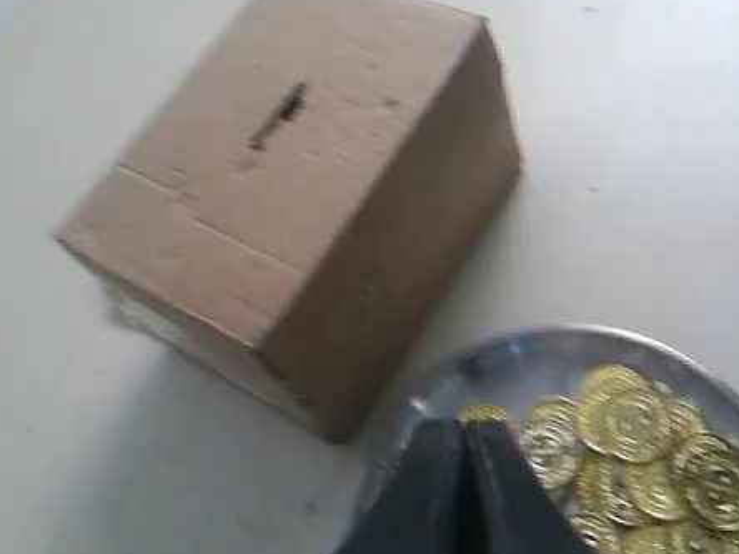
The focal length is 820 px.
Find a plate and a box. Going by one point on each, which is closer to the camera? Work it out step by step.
Plate: at (520, 366), depth ≈ 40.6 cm
Box: at (283, 228), depth ≈ 35.3 cm
Depths: 35.3 < 40.6
Closer to the camera: box
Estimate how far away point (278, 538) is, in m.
0.399
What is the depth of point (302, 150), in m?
0.373
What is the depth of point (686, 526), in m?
0.354
